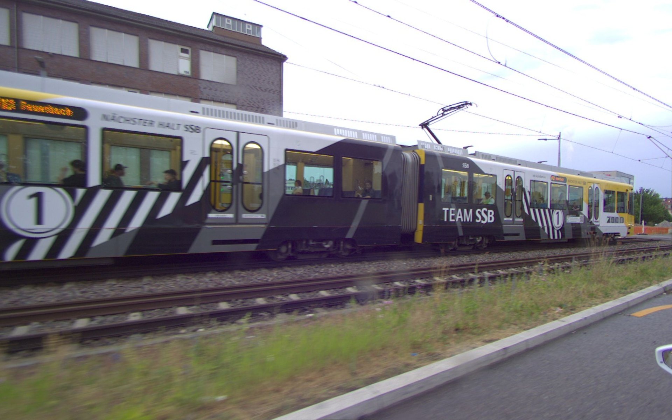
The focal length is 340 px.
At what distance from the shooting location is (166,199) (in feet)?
24.2

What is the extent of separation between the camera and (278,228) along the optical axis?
8.69m

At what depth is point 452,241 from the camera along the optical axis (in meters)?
12.6

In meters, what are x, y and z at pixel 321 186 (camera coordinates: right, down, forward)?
(-0.52, -0.73, 10.15)

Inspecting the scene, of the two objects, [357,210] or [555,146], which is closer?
[357,210]

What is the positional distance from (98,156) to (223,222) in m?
2.71

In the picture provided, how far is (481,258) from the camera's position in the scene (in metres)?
11.5

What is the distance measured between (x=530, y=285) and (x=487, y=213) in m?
7.46

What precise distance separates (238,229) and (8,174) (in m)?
4.97

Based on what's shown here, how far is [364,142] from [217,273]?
527 centimetres

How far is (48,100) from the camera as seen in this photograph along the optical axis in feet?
21.0

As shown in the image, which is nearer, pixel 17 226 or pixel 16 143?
pixel 17 226

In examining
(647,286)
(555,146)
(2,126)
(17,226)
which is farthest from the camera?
(555,146)

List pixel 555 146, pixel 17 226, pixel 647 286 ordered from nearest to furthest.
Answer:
pixel 17 226, pixel 647 286, pixel 555 146

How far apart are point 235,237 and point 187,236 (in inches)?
41.7

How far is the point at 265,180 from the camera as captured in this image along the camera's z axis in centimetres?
854

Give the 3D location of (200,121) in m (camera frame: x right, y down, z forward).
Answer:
(-3.12, -1.99, 7.81)

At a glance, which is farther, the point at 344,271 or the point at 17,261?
the point at 344,271

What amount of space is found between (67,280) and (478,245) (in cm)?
1310

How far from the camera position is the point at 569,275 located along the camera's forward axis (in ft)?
23.2

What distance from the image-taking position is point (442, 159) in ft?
38.9

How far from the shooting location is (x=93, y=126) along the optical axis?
22.0 feet

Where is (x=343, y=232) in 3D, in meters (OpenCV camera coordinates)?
(0.15, 0.54, 9.78)
